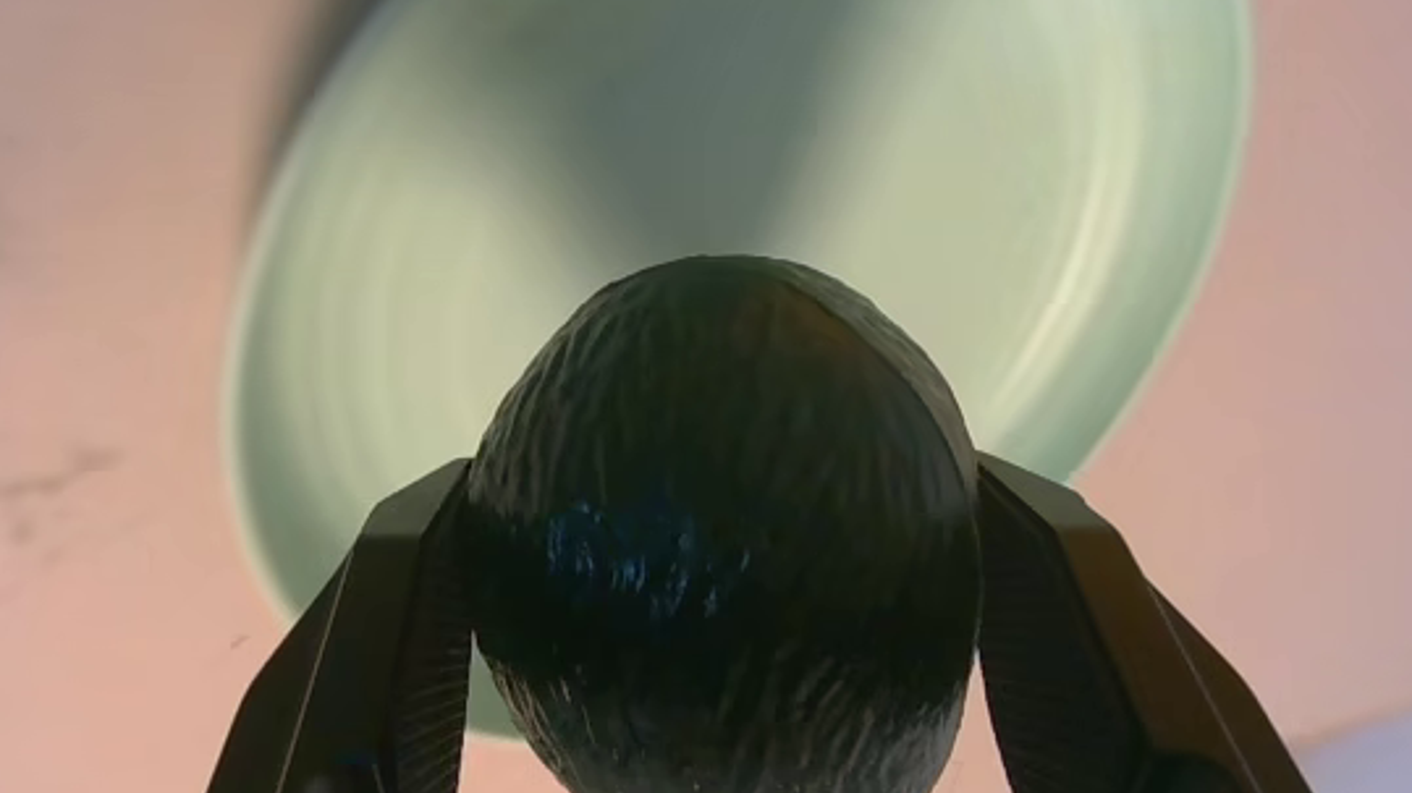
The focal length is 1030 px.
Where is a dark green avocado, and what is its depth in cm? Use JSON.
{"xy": [721, 566], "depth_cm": 9.0}
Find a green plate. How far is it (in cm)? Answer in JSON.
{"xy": [907, 48], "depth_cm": 17.2}
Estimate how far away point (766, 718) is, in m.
0.093
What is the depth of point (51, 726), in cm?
19.8
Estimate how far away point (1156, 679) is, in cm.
8.4
